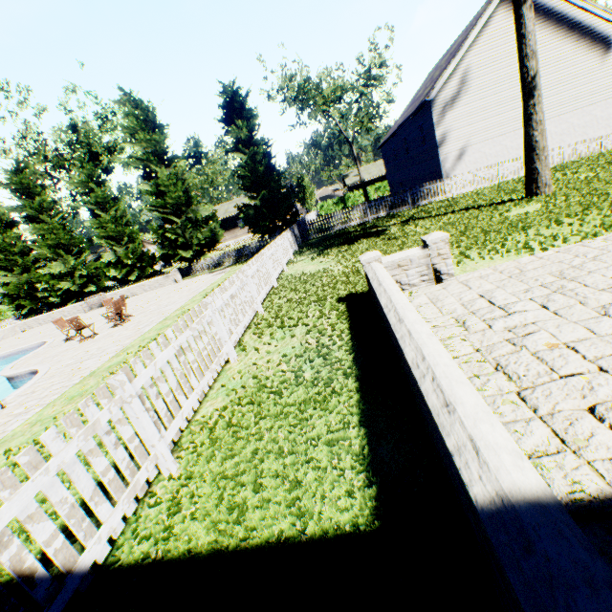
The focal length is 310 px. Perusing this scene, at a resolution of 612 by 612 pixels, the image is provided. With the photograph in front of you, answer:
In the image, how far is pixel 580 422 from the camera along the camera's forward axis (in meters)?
2.59

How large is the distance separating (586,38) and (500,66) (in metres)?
4.58

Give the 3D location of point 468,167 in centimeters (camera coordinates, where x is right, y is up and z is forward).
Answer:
(1055, 900, 1992)

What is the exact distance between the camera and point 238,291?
7594mm

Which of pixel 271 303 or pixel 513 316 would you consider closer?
pixel 513 316

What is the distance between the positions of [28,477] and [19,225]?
32256 millimetres

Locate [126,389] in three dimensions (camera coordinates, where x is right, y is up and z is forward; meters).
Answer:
(-1.94, -0.91, 3.32)

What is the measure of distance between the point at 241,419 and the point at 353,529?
2.21 meters

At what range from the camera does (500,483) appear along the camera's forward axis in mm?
1500

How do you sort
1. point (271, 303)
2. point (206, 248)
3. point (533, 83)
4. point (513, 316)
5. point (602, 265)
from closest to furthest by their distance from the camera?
point (513, 316)
point (602, 265)
point (271, 303)
point (533, 83)
point (206, 248)

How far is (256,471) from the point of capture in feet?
10.7

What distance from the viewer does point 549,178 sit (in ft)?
36.5

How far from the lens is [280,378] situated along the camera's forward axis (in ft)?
15.8

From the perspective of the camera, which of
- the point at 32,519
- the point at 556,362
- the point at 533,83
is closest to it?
the point at 32,519

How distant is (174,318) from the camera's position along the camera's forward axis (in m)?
11.8

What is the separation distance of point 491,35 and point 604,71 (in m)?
6.91

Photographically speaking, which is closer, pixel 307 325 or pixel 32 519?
pixel 32 519

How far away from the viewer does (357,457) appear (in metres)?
2.96

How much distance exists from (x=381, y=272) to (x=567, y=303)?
2702 millimetres

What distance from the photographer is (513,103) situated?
18578mm

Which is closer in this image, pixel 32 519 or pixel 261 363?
pixel 32 519

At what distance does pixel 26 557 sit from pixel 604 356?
5345mm

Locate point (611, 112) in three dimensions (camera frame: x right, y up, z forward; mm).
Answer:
(18331, 11618, 18359)
